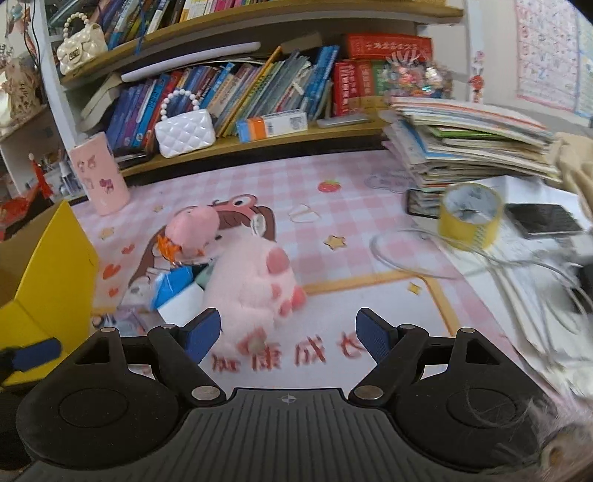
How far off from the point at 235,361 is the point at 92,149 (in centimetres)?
46.3

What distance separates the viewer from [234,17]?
0.395 m

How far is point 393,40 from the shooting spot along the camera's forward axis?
1.513 feet

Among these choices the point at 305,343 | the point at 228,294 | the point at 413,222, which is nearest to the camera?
the point at 228,294

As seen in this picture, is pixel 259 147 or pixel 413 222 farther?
pixel 259 147

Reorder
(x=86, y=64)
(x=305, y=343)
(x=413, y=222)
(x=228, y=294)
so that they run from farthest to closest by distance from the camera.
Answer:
(x=86, y=64) → (x=413, y=222) → (x=305, y=343) → (x=228, y=294)

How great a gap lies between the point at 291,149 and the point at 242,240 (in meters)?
0.395

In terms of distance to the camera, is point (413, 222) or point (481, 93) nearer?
point (413, 222)

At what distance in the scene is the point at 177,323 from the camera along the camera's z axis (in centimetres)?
23.2

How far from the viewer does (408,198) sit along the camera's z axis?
14.79 inches

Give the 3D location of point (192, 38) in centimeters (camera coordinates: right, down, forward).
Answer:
(-20.9, -46.0, 46.1)

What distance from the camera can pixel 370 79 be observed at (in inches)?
22.00

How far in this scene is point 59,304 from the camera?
21.5 cm

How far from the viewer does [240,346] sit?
0.656 ft

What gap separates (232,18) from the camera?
1.316 feet

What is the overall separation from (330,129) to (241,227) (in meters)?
0.314

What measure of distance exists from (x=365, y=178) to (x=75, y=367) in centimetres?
45.4

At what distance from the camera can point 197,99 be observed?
521 millimetres

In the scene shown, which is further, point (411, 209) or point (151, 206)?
point (151, 206)

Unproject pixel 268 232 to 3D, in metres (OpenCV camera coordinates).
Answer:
(-0.024, -0.018, 0.359)

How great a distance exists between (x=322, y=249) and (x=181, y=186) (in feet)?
1.125

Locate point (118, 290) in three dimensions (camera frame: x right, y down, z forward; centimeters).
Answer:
(-22.1, 5.8, 31.2)

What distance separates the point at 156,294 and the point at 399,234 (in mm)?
286
